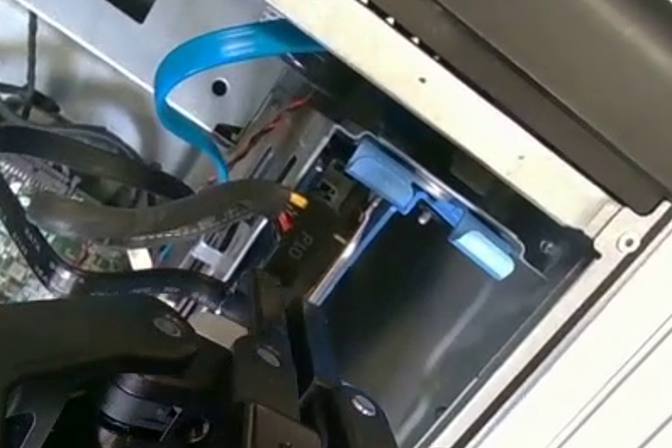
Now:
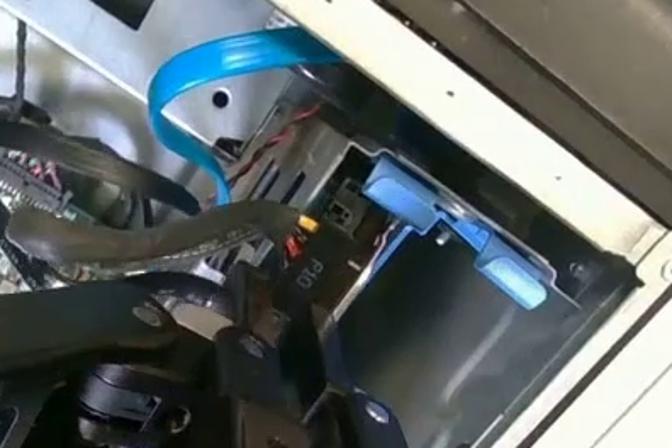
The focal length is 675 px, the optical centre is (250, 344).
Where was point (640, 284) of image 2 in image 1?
[598, 255]
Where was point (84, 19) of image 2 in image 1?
[92, 13]
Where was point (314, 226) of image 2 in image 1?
[304, 202]
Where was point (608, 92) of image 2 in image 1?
[564, 79]
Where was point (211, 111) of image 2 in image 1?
[210, 98]
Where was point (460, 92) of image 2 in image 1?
[431, 79]
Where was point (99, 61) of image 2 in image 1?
[106, 53]
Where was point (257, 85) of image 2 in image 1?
[252, 74]
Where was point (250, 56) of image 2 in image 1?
[245, 46]
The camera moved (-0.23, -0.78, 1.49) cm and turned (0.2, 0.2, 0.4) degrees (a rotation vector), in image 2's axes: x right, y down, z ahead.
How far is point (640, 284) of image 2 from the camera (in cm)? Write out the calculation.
Same point in image 1: (598, 255)
Lens distortion: small
Without the rotation = (598, 255) rotated by (-0.2, -0.2, -0.4) degrees = (594, 255)
Parallax in x = 594 - 640 = -46 px
Pixels from centre = 594 - 250 = 344 px
Depth = (focal length * move right - pixels from centre * move ahead) / parallax = (675 * (-0.23) - 344 * 1.49) / (-46) = (-155.25 - 512.56) / (-46) = -667.81 / (-46) = 14.5 cm
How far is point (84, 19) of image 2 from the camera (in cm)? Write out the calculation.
Same point in image 1: (92, 13)
Lens distortion: small
Without the rotation = (92, 13) rotated by (-0.2, -0.2, -0.4) degrees = (87, 17)
Parallax in x = 87 - 84 = 3 px, too small to triangulate
Estimated depth ~ 18.5 cm
